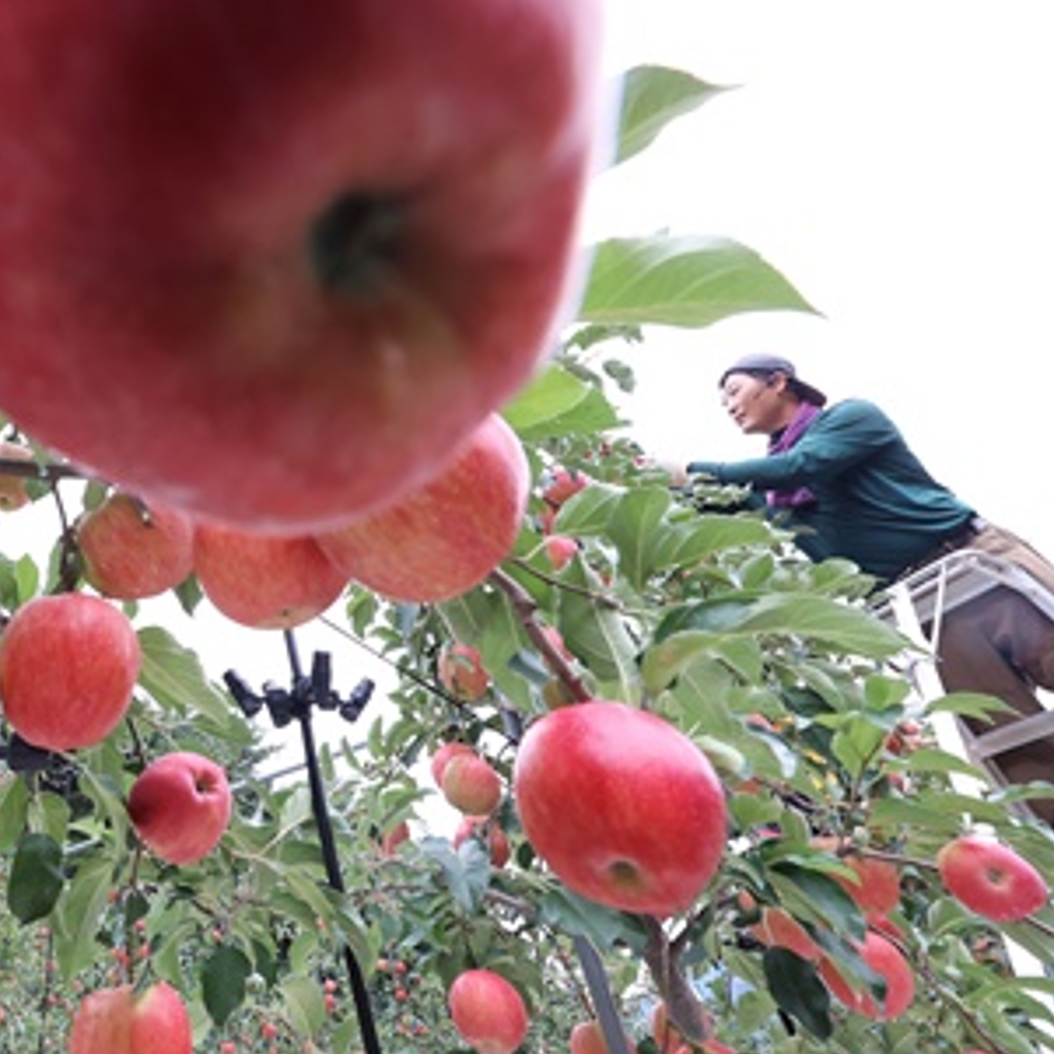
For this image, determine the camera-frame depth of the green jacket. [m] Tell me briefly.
I'd estimate 2.06 m.

